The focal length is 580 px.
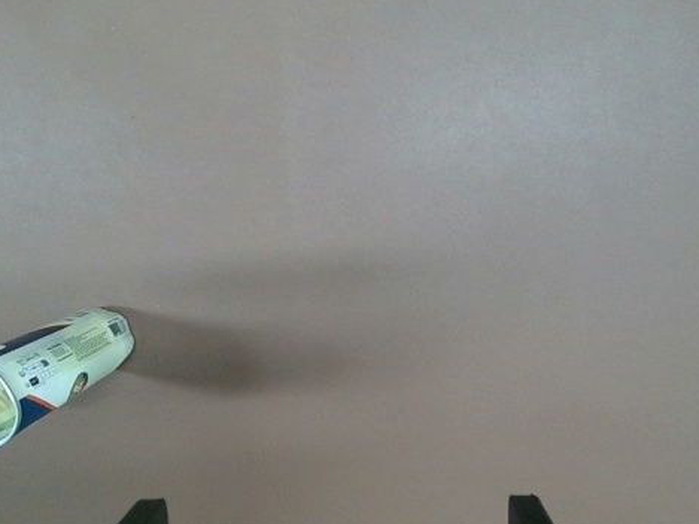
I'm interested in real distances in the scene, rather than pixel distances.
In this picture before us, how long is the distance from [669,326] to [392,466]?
33.7 centimetres

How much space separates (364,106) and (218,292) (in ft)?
0.821

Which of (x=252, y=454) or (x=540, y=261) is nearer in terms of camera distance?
(x=540, y=261)

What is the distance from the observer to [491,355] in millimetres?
610

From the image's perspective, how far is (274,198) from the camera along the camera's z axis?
2.008 ft

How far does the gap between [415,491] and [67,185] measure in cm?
51.0

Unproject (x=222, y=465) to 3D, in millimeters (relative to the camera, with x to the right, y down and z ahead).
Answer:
(-147, 237, 663)

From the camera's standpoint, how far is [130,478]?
678 mm

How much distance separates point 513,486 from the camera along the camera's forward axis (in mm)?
629

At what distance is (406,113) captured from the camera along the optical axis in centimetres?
58.5

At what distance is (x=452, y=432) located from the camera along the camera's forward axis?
24.70 inches

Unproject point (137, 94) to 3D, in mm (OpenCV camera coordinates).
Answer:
(-216, -171, 612)

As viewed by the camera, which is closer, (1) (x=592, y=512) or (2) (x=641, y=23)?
(2) (x=641, y=23)

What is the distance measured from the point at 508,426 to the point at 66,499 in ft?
1.750

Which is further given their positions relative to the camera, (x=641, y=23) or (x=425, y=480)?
(x=425, y=480)

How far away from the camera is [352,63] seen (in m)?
0.584

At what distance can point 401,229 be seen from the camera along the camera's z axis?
60.2 centimetres

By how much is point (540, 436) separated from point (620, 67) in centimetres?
39.1

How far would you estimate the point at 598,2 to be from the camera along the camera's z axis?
551mm

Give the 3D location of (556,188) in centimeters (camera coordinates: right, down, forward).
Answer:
(21.0, -7.4, 57.9)

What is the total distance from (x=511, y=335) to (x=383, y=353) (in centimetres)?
13.9
